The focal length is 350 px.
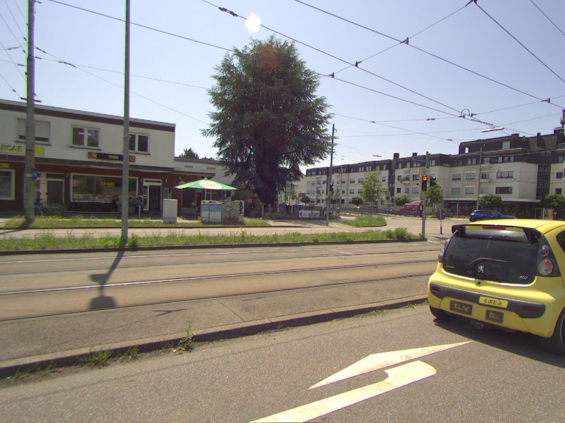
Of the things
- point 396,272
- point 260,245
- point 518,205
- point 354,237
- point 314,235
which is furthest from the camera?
point 518,205

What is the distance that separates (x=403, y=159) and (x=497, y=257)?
80037 millimetres

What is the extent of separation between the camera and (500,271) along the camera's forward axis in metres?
4.02

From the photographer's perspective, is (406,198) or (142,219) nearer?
(142,219)

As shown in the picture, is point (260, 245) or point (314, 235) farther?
point (314, 235)

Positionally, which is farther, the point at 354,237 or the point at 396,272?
the point at 354,237

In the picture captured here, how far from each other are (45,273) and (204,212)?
16.0m

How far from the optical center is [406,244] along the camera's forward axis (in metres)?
13.7

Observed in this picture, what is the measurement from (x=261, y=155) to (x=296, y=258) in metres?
29.8

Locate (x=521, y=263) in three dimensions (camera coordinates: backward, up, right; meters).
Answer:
(-3.92, -0.58, 2.74)

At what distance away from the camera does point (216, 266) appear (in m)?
7.71

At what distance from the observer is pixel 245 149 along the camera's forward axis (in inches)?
1593

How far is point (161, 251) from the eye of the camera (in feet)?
31.7

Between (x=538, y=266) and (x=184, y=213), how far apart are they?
26.3 meters

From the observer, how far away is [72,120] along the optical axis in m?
23.9

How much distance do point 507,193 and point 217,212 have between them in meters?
60.2

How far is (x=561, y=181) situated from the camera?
58767mm

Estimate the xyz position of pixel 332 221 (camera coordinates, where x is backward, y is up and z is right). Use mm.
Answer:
(-28389, -783, 4129)

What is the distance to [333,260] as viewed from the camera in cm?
915

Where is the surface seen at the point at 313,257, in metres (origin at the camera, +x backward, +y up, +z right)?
(-9.41, -1.22, 0.84)

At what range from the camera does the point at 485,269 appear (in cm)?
428

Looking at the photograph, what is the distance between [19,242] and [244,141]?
101ft

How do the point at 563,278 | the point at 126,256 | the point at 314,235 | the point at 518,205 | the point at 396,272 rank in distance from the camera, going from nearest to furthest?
the point at 563,278
the point at 396,272
the point at 126,256
the point at 314,235
the point at 518,205
